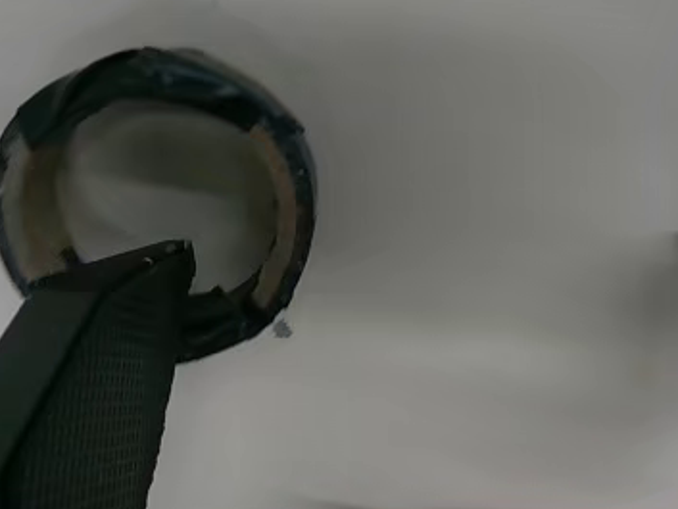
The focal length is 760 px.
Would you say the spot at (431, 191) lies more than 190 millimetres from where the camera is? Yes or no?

No.

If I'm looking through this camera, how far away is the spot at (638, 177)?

103 millimetres.

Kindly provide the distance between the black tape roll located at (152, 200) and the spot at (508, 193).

50 millimetres.

